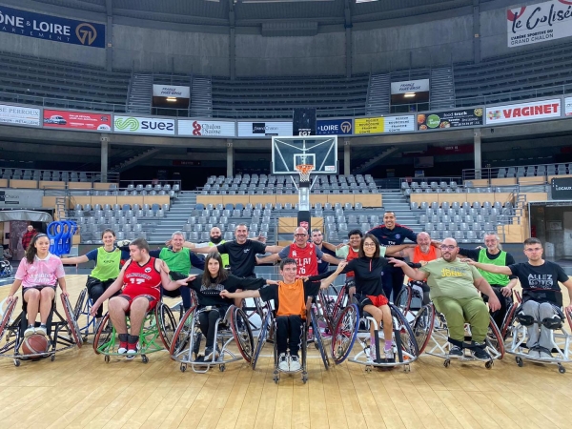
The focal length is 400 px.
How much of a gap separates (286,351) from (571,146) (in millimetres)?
21365

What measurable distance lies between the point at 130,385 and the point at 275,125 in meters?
16.9

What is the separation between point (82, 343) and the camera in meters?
4.85

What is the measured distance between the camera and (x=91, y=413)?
9.80 ft

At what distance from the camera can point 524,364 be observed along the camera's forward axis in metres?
4.07

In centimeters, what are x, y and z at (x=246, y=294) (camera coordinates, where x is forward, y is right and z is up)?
(402, -39, -79)

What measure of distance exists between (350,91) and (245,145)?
6784mm

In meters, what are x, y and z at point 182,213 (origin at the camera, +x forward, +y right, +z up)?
(16.06, -4.11, 0.06)

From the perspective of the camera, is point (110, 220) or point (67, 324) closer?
point (67, 324)

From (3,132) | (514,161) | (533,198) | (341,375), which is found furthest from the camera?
(514,161)

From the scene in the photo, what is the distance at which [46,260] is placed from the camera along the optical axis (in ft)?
14.7

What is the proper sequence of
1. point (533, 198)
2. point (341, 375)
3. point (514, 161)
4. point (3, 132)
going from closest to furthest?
point (341, 375), point (533, 198), point (3, 132), point (514, 161)

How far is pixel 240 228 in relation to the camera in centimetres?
502

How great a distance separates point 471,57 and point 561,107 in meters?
6.72

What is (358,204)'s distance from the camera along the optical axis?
15.9 metres

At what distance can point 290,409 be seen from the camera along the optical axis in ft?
9.96

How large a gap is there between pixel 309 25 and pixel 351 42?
100 inches

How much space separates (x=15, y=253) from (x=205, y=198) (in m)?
8.46

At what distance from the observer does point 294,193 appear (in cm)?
1675

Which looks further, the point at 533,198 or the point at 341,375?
the point at 533,198

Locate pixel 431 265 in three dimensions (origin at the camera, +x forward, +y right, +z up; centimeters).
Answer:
(437, 157, -55)

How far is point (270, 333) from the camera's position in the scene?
479 centimetres
